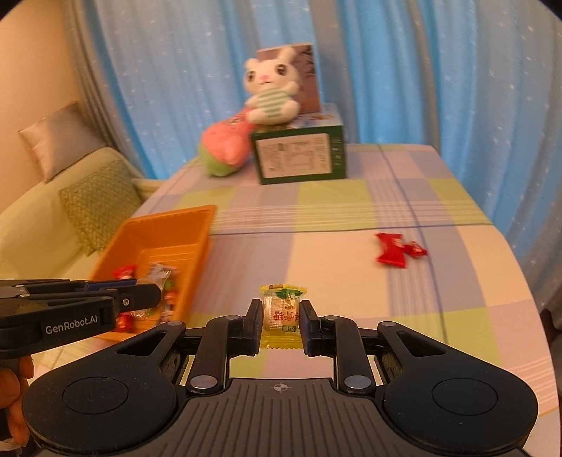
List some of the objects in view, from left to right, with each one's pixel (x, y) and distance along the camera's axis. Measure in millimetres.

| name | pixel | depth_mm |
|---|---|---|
| green cushion | [96, 205] | 1039 |
| clear plastic snack packet | [158, 274] | 391 |
| orange plastic tray | [179, 239] | 477 |
| pink strawberry plush | [224, 146] | 609 |
| white plush toy | [272, 83] | 488 |
| brown box | [308, 97] | 576 |
| green cardboard box | [311, 147] | 530 |
| red candy | [394, 249] | 363 |

